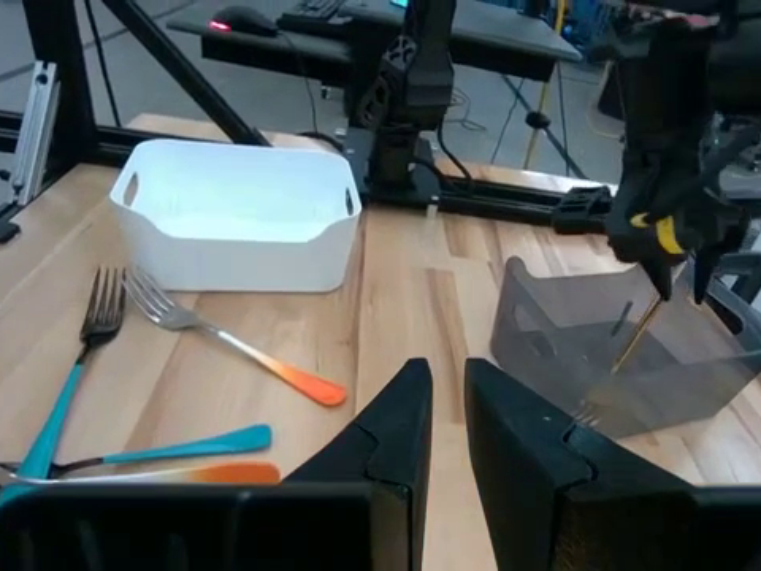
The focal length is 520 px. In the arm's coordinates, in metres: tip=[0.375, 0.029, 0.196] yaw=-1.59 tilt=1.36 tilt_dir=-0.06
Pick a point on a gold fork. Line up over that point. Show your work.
Gold fork: at (627, 344)
Spot straight below the gripper: below the picture
Error right in the picture ≈ 0.197 m
Error up in the picture ≈ 0.236 m
Picture right, in the arm's axes = (cos(yaw), sin(yaw)) = (cos(-1.59), sin(-1.59)) = (-0.019, -1.000)
Picture up, in the arm's axes = (-sin(yaw), cos(yaw)) = (1.000, -0.019)
Move = error right · picture right + error up · picture up = 0.197 · (-0.019, -1.000) + 0.236 · (1.000, -0.019) = (0.232, -0.201) m
Target = tip + move = (0.375, 0.029) + (0.232, -0.201) = (0.607, -0.172) m
Length of the move = √(0.232² + (-0.201)²) = 0.307 m
Lined up before moving (within 0.02 m)? 0.307 ≥ 0.02, so no
